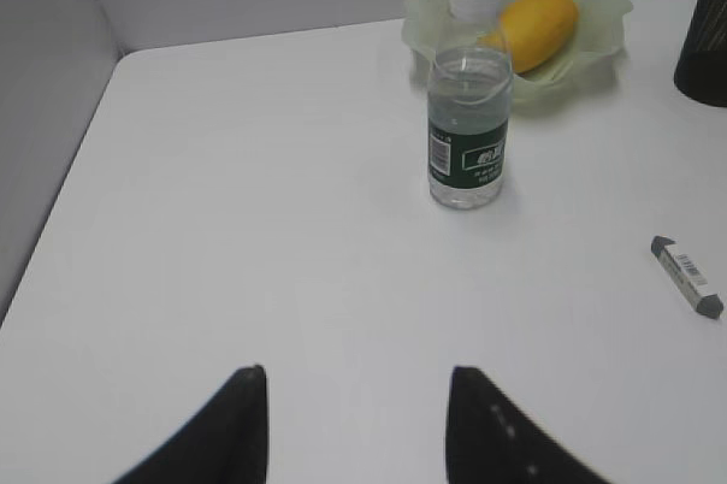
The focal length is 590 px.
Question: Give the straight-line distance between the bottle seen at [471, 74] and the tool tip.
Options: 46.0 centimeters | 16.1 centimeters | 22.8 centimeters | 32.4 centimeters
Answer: 32.4 centimeters

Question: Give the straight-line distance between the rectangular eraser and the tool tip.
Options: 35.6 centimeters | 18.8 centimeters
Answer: 35.6 centimeters

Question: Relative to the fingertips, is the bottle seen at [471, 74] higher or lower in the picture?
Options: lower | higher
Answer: higher

